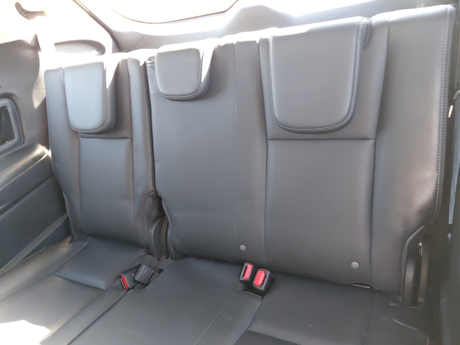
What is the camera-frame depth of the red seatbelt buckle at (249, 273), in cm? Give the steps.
Edge pixels: (251, 263), (244, 282)
Physical span across the line of sight ≈ 5.4 cm
Span in pixels = sqrt((251 - 244)^2 + (282 - 263)^2) = 20 px
Focal length ≈ 330 px
Depth = focal length * physical span / span in pixels = 330 * 5.4 / 20 = 89.1 cm
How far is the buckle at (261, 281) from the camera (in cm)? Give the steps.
Edge pixels: (268, 270), (257, 292)
Physical span across the line of sight ≈ 6.2 cm
Span in pixels = sqrt((268 - 257)^2 + (292 - 270)^2) = 25 px
Depth = focal length * physical span / span in pixels = 330 * 6.2 / 25 = 81.8 cm
